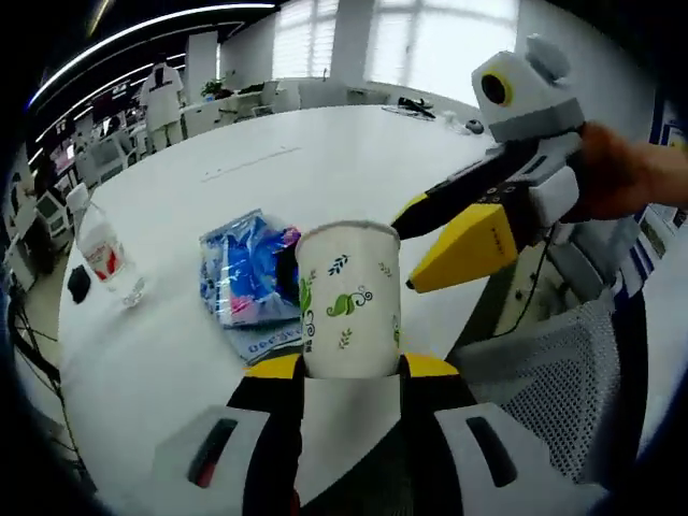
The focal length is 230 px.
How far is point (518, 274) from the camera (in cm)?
140.3
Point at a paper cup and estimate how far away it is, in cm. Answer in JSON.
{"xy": [347, 258], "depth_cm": 11.0}
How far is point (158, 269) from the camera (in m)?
0.248
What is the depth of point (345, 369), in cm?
9.4
